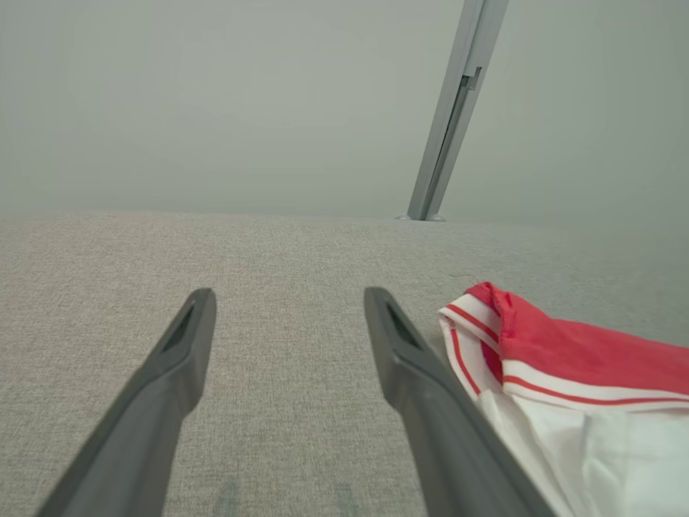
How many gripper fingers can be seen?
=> There are two gripper fingers in view.
Which has the larger depth value, the spot at pixel (543,272) or the spot at pixel (556,51)?
=> the spot at pixel (556,51)
Estimate the distance between the camera and the spot at pixel (116,142). Report lengths in mm. Roughly is fine.
=> 583 mm
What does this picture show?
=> A gripper's dark fingers reach over a grey textured surface with red and white fabric lying at the right and a metal post standing at the back.
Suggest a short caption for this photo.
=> Gripper approaching crumpled cloth on a table
